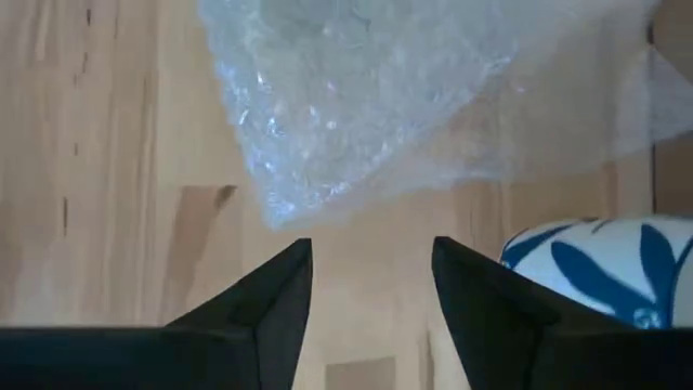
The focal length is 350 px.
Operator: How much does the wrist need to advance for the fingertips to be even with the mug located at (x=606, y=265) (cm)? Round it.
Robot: 4 cm
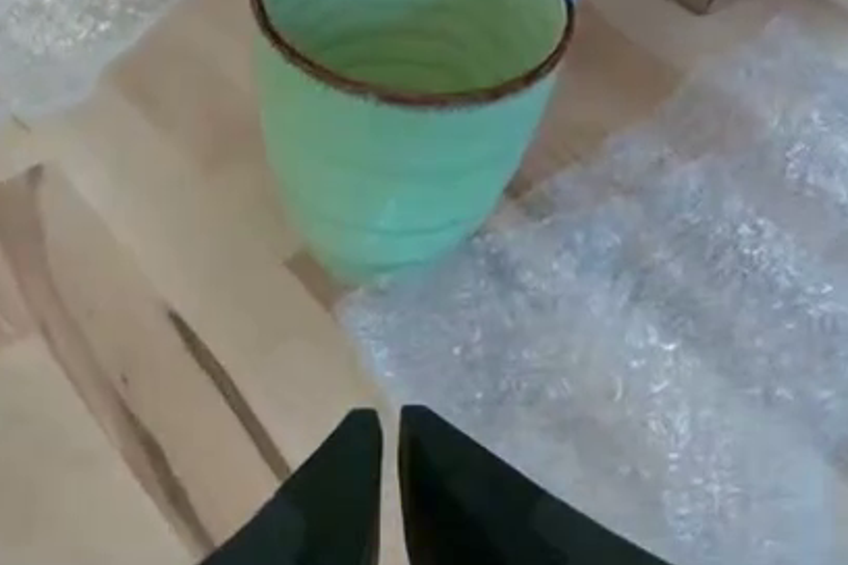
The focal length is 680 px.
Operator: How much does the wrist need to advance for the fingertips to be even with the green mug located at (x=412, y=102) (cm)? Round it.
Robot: 6 cm
